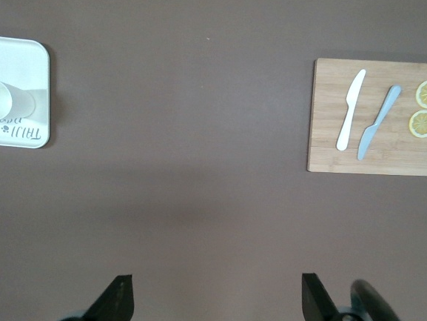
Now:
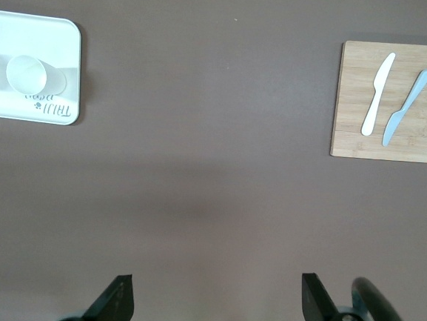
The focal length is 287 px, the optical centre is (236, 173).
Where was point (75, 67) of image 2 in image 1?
[44, 88]
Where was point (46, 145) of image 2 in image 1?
[15, 169]
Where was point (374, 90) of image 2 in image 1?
[347, 106]
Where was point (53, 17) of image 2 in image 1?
[19, 38]
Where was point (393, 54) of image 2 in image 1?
[363, 71]
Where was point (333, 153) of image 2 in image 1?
[310, 169]
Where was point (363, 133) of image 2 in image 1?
[338, 148]
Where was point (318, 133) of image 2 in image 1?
[294, 149]
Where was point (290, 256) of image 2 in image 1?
[272, 272]
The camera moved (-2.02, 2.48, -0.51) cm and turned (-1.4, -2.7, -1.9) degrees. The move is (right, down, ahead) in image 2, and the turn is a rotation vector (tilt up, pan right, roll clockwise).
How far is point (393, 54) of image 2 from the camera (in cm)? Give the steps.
In image 1: (363, 71)
Lens distortion: small
With the camera's turn undone = (363, 71) rotated by (1.4, 2.7, 1.9) degrees = (384, 65)
Shift in y = 65 − 54 = 11 px
Pixels from centre = 65 − 173 = -108 px
Depth = (focal length × move down − pixels from centre × move ahead) / shift = (287 × 2.48 − (-108) × (-0.51)) / 11 = (711.76 − 55.08) / 11 = 656.68 / 11 = 59.7 cm
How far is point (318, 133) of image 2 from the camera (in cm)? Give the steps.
In image 1: (294, 149)
Lens distortion: small
With the camera's turn undone = (294, 149) rotated by (1.4, 2.7, 1.9) degrees = (309, 144)
Shift in y = 144 − 133 = 11 px
Pixels from centre = 144 − 173 = -29 px
Depth = (focal length × move down − pixels from centre × move ahead) / shift = (287 × 2.48 − (-29) × (-0.51)) / 11 = (711.76 − 14.79) / 11 = 696.97 / 11 = 63.4 cm
